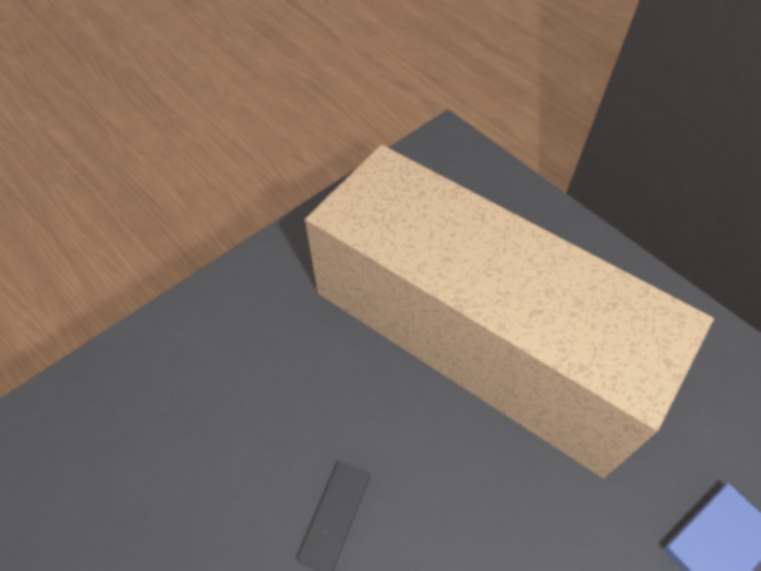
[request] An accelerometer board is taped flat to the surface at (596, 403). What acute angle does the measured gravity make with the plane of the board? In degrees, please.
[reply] 1
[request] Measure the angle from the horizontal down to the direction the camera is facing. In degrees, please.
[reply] 57
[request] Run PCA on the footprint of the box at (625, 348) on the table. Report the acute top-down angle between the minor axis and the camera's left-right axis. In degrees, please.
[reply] 53
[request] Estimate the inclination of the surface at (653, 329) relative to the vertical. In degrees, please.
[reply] 90
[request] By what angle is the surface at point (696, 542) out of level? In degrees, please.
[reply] 0
